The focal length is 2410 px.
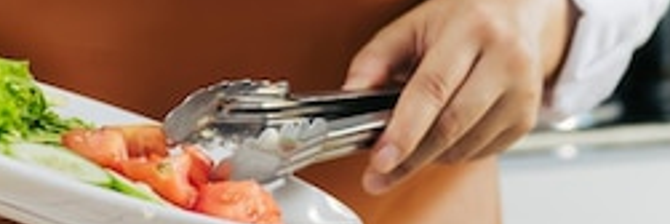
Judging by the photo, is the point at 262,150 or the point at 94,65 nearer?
the point at 262,150

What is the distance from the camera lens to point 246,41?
1436mm

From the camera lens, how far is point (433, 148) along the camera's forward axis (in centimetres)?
136

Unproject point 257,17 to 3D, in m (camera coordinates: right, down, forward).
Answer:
(-0.05, -0.06, 1.43)

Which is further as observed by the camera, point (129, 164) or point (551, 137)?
point (551, 137)

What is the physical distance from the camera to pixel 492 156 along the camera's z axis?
1500 mm

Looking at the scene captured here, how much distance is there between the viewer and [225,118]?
45.9 inches

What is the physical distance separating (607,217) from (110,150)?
134 cm

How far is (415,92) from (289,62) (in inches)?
5.9

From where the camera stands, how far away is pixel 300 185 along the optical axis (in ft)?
3.89

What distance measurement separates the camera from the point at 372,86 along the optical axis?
1370mm

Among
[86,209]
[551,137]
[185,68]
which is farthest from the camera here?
[551,137]

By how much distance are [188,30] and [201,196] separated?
0.33m

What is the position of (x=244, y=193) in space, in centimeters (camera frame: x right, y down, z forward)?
(-4, 4, 110)

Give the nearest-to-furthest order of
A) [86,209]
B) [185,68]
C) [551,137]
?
[86,209] < [185,68] < [551,137]

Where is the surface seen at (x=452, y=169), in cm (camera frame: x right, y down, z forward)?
(7, 4, 151)

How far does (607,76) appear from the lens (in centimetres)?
156

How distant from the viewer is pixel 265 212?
111 centimetres

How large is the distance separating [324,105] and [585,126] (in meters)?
1.27

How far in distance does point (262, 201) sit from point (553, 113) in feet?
1.56

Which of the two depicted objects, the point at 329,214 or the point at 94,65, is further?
the point at 94,65

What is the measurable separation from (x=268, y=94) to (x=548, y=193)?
4.08ft

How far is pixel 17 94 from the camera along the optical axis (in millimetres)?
1192
